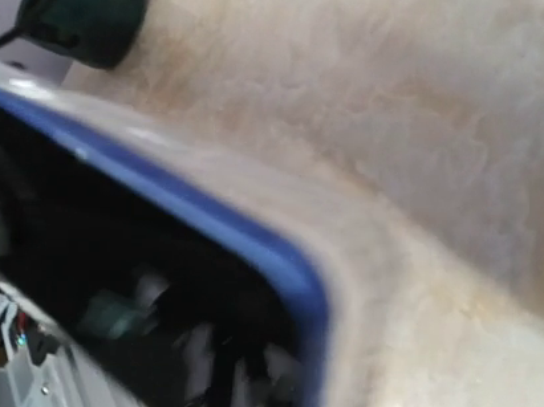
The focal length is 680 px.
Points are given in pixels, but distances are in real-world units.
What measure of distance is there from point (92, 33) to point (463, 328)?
413 mm

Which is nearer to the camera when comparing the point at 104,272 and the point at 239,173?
the point at 239,173

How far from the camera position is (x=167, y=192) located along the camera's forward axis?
0.117 meters

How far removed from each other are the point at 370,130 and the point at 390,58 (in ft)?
0.121

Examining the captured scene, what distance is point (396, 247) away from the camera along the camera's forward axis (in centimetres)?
28.5

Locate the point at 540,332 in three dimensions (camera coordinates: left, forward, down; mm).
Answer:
(-93, 224, 44)

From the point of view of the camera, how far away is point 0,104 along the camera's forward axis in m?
0.154

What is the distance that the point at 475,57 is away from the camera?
0.283 m

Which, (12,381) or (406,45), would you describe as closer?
(406,45)

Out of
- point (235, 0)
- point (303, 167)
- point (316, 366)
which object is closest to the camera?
point (316, 366)

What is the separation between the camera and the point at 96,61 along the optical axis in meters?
0.570

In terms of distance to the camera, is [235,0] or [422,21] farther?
[235,0]

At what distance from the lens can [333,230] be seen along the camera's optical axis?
0.112 meters

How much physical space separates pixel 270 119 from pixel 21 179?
0.736 feet

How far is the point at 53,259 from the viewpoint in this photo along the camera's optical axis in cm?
17.4

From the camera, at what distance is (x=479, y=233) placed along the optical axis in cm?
25.5

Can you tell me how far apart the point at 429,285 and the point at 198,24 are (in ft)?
0.968

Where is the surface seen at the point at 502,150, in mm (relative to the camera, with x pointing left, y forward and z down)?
(-90, 259, -21)

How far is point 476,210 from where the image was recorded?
260 millimetres

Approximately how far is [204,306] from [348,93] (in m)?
0.232

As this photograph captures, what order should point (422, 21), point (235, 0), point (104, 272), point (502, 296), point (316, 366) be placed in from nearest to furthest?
point (316, 366) < point (104, 272) < point (502, 296) < point (422, 21) < point (235, 0)

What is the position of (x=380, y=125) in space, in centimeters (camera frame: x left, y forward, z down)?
(-5.0, 31.4, -3.6)

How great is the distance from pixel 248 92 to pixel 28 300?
24.0 centimetres
